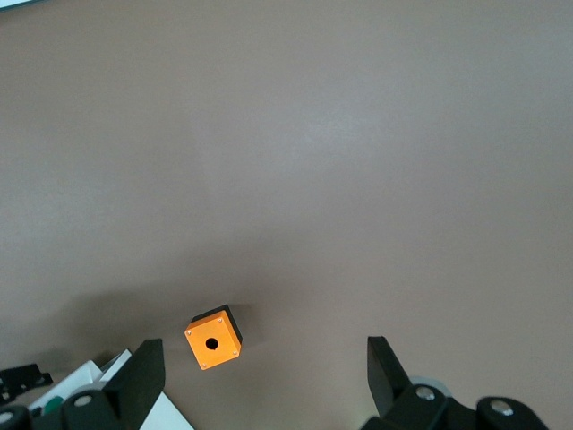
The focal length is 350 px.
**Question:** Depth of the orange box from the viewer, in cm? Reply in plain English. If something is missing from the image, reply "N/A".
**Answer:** It's about 60.9cm away.

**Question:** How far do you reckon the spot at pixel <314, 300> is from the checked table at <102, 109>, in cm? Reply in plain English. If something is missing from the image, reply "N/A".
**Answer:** N/A

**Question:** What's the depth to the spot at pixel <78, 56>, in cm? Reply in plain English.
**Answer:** Depth: 59.7cm.

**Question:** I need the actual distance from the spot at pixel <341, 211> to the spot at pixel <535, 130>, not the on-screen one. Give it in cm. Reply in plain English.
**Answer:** About 38.2cm.

